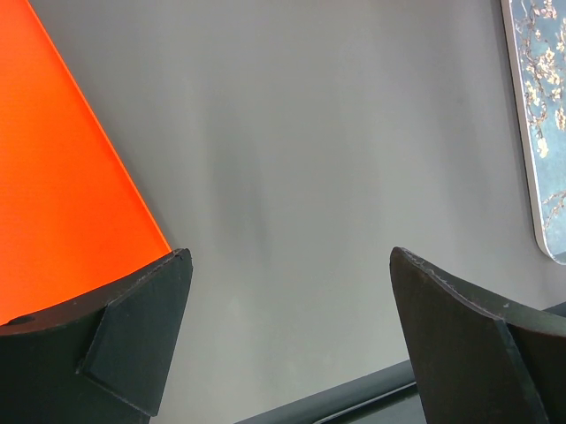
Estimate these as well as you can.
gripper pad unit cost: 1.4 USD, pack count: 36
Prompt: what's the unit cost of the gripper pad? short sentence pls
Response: The gripper pad costs 1.4 USD per unit.

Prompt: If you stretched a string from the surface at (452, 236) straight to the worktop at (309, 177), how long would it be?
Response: 19.2 cm

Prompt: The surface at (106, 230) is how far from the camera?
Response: 26.9 cm

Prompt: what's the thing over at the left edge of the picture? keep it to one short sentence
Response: It's a flat, plain bright orange item with a straight edge.

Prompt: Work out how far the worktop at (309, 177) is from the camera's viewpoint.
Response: 33.6 cm

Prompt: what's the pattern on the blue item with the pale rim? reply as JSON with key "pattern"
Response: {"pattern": "blossom branches"}

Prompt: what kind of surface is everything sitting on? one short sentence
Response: It's a plain, smooth grey surface, like a tabletop.

